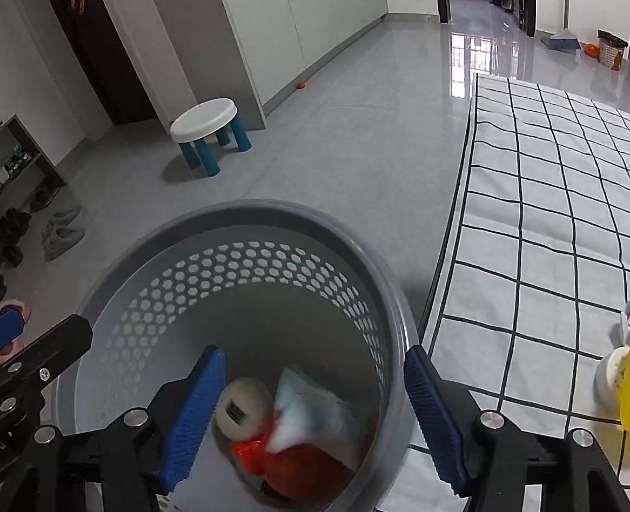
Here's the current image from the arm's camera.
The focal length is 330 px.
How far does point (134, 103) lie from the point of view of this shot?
1.762 m

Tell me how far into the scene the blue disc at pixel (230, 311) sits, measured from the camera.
no blue disc visible

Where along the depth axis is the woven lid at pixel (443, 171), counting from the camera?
not found

